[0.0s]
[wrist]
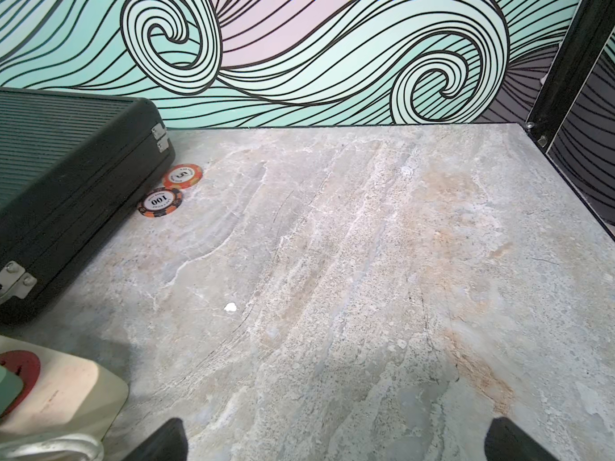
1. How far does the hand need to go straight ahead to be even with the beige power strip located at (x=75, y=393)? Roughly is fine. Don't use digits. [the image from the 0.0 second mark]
Four centimetres
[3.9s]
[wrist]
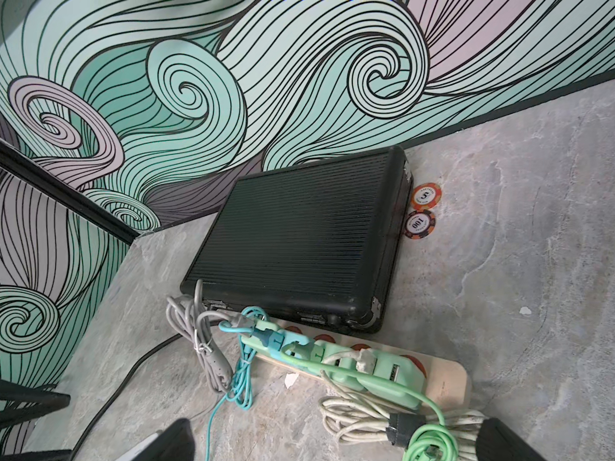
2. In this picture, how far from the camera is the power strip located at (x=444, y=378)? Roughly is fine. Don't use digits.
Twenty-five centimetres
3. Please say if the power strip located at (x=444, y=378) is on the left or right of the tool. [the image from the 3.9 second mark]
Right
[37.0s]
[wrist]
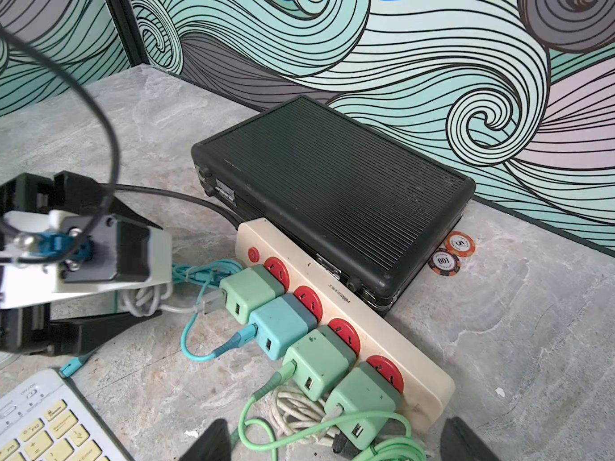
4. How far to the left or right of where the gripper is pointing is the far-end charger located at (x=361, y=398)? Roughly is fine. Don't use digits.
Two centimetres to the right
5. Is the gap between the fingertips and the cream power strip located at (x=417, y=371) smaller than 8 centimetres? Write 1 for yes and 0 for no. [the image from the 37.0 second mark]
0
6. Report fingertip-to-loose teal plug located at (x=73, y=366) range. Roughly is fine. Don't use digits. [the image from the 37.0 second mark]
Twenty-eight centimetres
